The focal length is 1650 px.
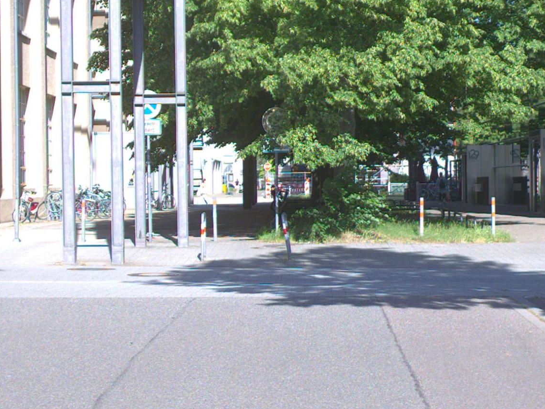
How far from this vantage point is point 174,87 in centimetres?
3697

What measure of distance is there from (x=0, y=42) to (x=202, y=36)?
1507cm

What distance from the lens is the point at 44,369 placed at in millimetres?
12428

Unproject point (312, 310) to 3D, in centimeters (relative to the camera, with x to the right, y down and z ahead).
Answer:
(41, 106, 1668)

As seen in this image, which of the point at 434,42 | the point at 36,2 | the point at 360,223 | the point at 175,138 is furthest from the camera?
the point at 36,2

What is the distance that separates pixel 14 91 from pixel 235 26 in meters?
21.9

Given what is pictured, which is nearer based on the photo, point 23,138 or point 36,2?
point 23,138

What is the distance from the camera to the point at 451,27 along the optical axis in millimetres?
31899

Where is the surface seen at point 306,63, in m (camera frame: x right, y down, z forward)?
(0.66, -2.69, 31.59)

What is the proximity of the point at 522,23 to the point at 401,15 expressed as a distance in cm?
702

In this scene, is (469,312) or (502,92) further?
(502,92)

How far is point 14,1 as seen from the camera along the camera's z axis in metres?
54.0

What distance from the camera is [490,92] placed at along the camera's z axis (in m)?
35.9

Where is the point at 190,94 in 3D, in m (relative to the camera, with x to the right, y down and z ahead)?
(-1.66, -2.20, 33.30)

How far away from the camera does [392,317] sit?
15959mm

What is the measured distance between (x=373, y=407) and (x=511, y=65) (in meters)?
25.7

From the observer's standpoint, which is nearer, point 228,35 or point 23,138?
point 228,35

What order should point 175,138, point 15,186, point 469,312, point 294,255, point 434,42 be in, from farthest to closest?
point 15,186, point 175,138, point 434,42, point 294,255, point 469,312

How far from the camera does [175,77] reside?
3727cm

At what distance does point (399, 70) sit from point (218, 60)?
4.03m

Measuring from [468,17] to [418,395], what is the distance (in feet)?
86.0

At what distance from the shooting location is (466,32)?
34.0 meters

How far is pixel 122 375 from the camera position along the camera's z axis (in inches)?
474
